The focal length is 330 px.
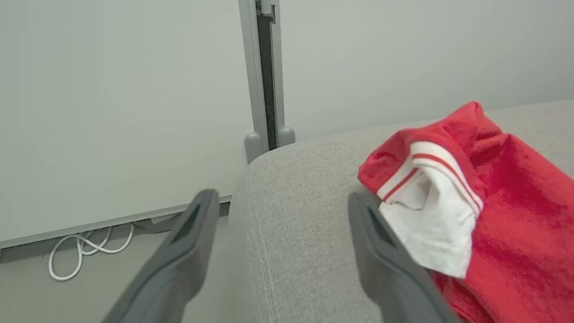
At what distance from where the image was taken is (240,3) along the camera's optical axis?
62.6 centimetres

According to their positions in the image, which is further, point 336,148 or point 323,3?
point 323,3

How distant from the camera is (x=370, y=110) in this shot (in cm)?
80.9

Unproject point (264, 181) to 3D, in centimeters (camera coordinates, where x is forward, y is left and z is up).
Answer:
(41.5, 3.0, -2.5)

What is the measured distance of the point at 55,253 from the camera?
2.586 feet

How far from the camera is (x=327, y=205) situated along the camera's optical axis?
1.106 ft

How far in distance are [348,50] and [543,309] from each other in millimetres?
630

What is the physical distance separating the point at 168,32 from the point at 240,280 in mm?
490

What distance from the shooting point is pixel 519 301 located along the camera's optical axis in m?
0.18

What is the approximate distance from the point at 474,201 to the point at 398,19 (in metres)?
0.61

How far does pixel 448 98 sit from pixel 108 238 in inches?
36.96

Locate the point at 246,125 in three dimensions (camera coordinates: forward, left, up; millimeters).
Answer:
(749, 94, 81)

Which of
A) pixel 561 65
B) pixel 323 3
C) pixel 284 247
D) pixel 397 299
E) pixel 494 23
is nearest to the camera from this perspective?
pixel 397 299

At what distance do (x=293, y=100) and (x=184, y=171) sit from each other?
29.9 cm

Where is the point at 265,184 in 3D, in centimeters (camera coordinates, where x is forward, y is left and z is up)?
(40.8, 2.9, -2.9)

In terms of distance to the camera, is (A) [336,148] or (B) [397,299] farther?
(A) [336,148]

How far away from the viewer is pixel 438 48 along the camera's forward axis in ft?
2.52

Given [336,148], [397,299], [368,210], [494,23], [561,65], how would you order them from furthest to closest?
1. [561,65]
2. [494,23]
3. [336,148]
4. [368,210]
5. [397,299]

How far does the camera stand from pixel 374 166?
0.960 ft

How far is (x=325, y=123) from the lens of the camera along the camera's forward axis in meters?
0.80

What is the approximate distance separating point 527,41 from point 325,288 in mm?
887

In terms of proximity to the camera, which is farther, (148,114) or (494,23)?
(494,23)

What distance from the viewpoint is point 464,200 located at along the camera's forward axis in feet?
0.66
